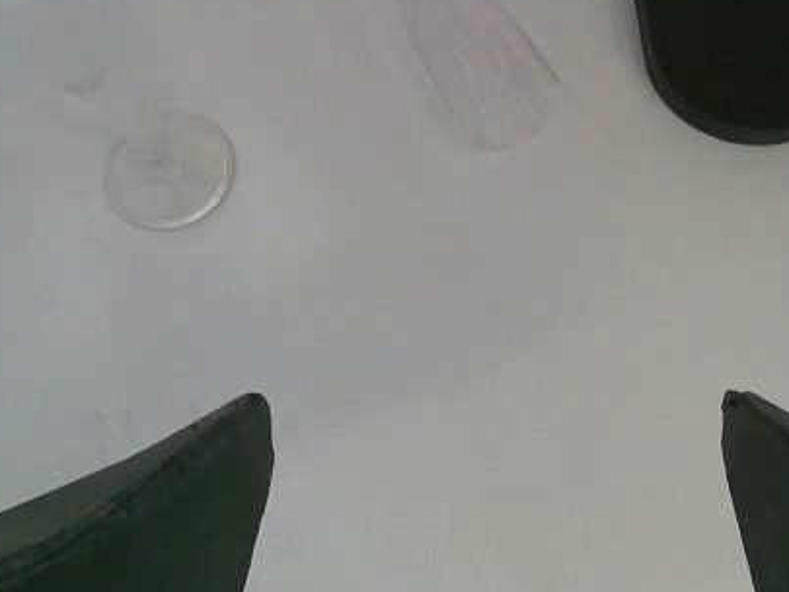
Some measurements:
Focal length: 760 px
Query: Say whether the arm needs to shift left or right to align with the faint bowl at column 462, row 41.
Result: left
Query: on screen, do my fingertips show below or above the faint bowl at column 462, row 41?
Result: below
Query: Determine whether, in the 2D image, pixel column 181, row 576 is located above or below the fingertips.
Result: below
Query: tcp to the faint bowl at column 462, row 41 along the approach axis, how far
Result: 31.6 cm
